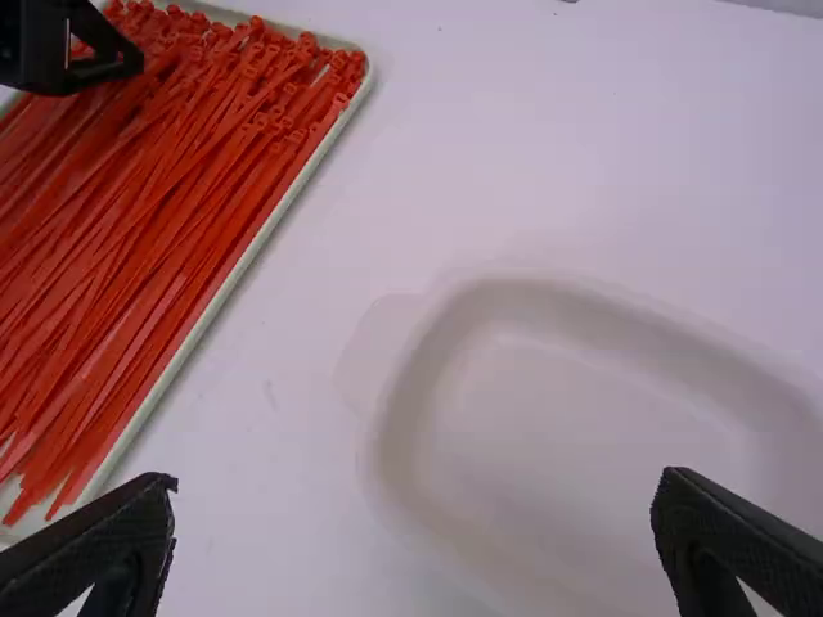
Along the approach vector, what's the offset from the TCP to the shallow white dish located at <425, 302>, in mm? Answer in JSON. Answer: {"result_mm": 152}
